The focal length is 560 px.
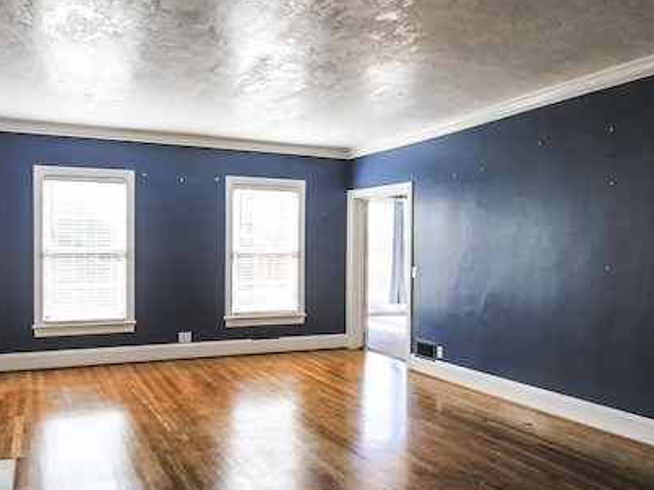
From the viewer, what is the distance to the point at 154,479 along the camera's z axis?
3.06 m

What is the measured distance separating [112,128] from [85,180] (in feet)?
2.14

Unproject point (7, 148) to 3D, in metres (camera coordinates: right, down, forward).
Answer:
(-3.34, -1.01, 5.60)

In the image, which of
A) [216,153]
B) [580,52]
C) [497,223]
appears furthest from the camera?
[216,153]

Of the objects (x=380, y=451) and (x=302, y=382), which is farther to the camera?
(x=302, y=382)

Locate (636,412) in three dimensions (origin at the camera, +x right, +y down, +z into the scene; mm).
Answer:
(2147, 1178, 4068)

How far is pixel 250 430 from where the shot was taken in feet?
13.0

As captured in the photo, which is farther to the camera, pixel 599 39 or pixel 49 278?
pixel 49 278

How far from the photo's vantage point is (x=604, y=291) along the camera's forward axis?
4307 mm

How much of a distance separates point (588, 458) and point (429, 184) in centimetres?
322

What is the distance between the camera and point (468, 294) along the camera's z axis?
5.57 metres

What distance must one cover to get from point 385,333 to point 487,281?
3.74 meters

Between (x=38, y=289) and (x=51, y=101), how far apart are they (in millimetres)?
2024

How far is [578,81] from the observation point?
4.47 meters

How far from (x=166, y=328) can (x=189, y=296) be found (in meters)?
0.46

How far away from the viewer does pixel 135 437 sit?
374cm

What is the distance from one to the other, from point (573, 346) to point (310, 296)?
349 centimetres

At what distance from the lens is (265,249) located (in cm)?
699

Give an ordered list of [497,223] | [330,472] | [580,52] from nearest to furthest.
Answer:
1. [330,472]
2. [580,52]
3. [497,223]

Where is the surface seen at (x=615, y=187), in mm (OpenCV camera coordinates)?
(2076, -411, 4258)

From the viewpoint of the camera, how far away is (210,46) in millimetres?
3557

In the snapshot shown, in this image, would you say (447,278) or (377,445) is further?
(447,278)

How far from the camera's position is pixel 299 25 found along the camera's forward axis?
324 centimetres
